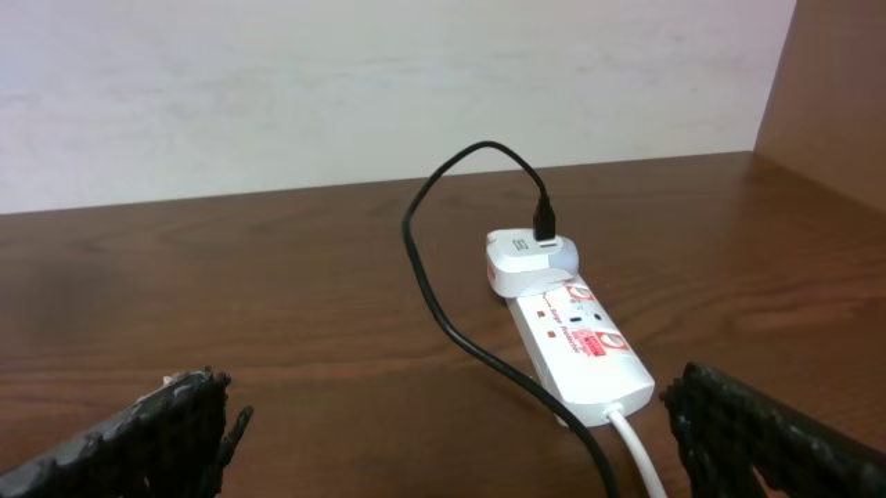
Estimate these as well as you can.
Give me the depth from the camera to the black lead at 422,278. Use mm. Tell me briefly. Around 413 mm.
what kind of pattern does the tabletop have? brown wood grain
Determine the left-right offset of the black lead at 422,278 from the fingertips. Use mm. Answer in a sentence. I'd say 17 mm left.
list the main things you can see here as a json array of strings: ["power strip", "plug adapter", "black cable", "white cable", "wooden surface", "gripper fingers"]
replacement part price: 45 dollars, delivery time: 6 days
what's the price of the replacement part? the replacement part costs 45 dollars.
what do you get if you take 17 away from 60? 60 minus 17 is 43.
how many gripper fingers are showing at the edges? there are two gripper fingers showing.
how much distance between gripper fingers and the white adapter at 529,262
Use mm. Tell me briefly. Around 255 mm, I'd say.
